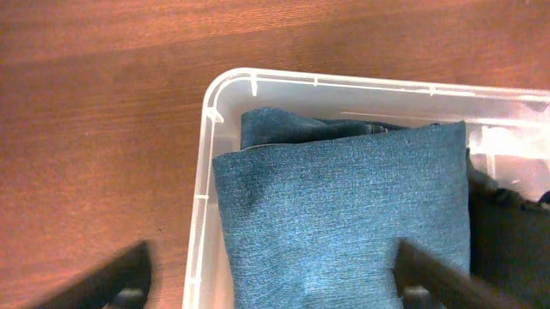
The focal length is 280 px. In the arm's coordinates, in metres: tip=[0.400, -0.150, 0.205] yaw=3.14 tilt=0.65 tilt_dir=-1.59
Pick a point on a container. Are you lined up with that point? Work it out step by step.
Container: at (369, 97)
Going straight down, the gripper lands at: (273, 232)
Error right in the image: about 0.075 m
Error up in the image: about 0.101 m
Image right, in the arm's axes = (cos(yaw), sin(yaw)) = (cos(3.14), sin(3.14)) = (-1.000, 0.002)
Image up, in the arm's axes = (-sin(yaw), cos(yaw)) = (-0.002, -1.000)
Move = error right * image right + error up * image up = 0.075 * (-1.000, 0.002) + 0.101 * (-0.002, -1.000) = (-0.075, -0.101) m
Target = tip + move = (0.400, -0.150) + (-0.075, -0.101) = (0.325, -0.251) m
Distance to move = sqrt((-0.075)^2 + (-0.101)^2) = 0.126 m
Lined up (within 0.02 m)? 0.126 >= 0.02, so no
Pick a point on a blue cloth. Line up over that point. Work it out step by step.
Blue cloth: at (321, 197)
Going straight down, the gripper lands at: (273, 232)
Error right in the image: about 0.031 m
Error up in the image: about 0.023 m
Image right, in the arm's axes = (cos(yaw), sin(yaw)) = (cos(3.14), sin(3.14)) = (-1.000, 0.002)
Image up, in the arm's axes = (-sin(yaw), cos(yaw)) = (-0.002, -1.000)
Move = error right * image right + error up * image up = 0.031 * (-1.000, 0.002) + 0.023 * (-0.002, -1.000) = (-0.031, -0.023) m
Target = tip + move = (0.400, -0.150) + (-0.031, -0.023) = (0.369, -0.173) m
Distance to move = sqrt((-0.031)^2 + (-0.023)^2) = 0.039 m
Lined up to begin with (within 0.02 m)? 0.039 >= 0.02, so no
